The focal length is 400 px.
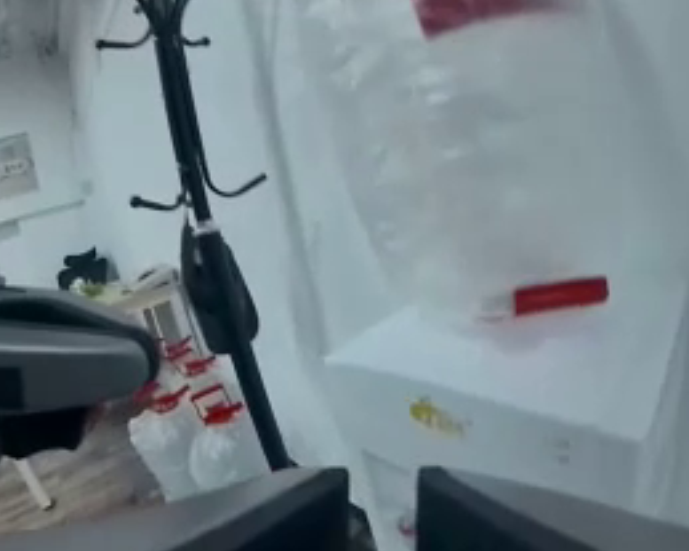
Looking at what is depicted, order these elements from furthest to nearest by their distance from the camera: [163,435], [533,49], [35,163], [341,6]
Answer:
[35,163] → [163,435] → [341,6] → [533,49]

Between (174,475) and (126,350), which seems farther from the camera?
(174,475)

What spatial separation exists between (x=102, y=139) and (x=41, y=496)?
7.282ft

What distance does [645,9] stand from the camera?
0.299 m

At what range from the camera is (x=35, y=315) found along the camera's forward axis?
19.1cm

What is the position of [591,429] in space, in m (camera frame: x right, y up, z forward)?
(0.143, -0.091, 0.202)

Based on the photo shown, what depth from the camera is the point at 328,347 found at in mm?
965

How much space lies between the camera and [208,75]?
104.2cm

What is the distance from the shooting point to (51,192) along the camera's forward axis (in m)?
3.466

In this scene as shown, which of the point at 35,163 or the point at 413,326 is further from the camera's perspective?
the point at 35,163

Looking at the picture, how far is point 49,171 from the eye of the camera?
135.05 inches

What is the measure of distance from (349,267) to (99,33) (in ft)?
7.723

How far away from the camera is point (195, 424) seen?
3.777ft

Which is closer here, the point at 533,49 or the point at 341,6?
the point at 533,49

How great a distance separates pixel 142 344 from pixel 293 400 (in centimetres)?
110.1

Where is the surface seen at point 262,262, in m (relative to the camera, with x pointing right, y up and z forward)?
(-0.228, 0.036, 1.101)

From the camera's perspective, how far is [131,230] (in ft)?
8.016

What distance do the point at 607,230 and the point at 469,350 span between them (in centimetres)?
14.5

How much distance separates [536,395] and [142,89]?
6.150 feet

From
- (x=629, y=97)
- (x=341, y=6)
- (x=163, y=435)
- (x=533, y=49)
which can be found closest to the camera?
(x=533, y=49)

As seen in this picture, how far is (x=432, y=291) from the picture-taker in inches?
12.83

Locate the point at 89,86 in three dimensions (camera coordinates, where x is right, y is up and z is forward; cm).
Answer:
(-186.7, 135.2, 251.9)

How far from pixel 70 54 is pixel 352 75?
4.158m
